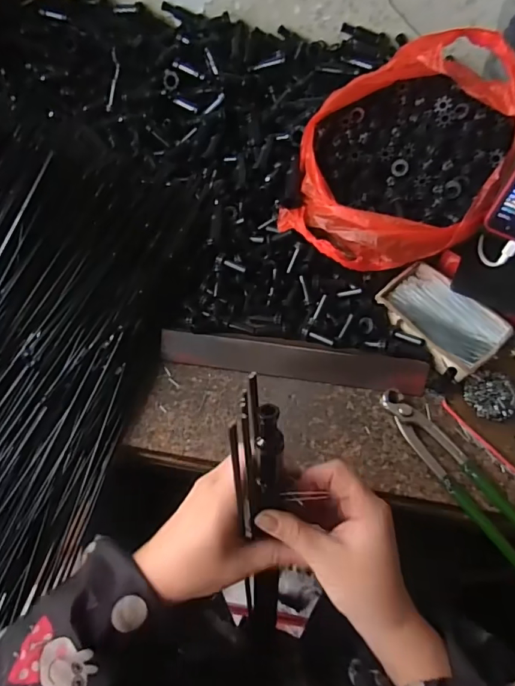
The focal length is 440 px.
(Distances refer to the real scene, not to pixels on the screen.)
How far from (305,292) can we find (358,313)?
67mm

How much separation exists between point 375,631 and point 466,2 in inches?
30.95

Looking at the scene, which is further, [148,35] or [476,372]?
[148,35]

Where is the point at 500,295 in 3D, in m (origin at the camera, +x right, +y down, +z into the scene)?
(0.263, -0.053, 0.502)

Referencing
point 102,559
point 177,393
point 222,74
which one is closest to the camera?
point 102,559

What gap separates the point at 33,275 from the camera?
1.454 feet

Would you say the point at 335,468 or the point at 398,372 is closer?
the point at 335,468

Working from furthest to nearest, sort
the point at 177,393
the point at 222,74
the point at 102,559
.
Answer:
the point at 222,74, the point at 177,393, the point at 102,559

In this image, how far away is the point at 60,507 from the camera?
40.2 cm

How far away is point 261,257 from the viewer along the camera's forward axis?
53.0 centimetres

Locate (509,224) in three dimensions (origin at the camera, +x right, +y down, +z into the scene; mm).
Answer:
(256, -122, 469)

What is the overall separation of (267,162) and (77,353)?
32.8 centimetres

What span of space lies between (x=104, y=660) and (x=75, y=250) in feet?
1.208

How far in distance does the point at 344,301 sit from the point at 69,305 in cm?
30.1

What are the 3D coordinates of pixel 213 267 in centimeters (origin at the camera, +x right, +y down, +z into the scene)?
(-5.3, -9.0, 51.7)

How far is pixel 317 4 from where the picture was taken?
26.03 inches

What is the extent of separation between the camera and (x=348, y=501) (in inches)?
12.07

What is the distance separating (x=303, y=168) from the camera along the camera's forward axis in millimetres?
527

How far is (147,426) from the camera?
454 millimetres

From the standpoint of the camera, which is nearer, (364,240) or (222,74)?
(364,240)

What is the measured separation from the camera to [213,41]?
2.157ft

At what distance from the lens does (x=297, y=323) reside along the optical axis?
51.6cm

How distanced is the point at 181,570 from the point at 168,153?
530mm
